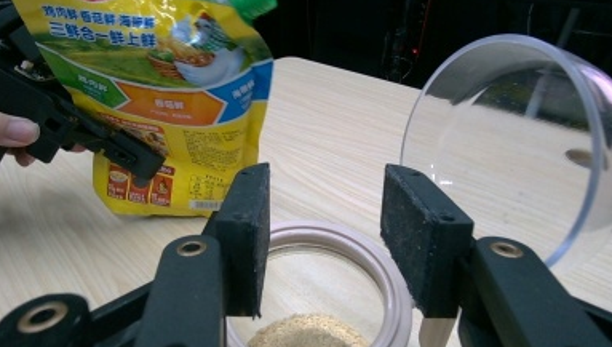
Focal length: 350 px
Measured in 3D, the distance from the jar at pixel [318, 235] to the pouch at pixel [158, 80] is 14cm.
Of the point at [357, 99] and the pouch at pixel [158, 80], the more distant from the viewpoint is the point at [357, 99].
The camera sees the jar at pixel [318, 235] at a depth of 16cm.
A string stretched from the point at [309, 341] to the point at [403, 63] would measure 201cm.
